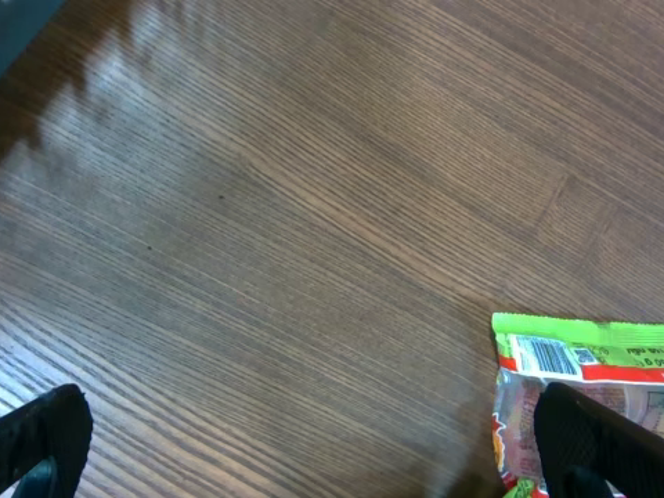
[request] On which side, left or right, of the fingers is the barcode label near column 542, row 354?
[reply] right
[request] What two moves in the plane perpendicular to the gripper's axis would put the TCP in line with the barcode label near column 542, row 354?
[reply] right 130 mm, down 93 mm
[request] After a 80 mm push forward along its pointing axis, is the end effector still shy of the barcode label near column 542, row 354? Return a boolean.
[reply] true
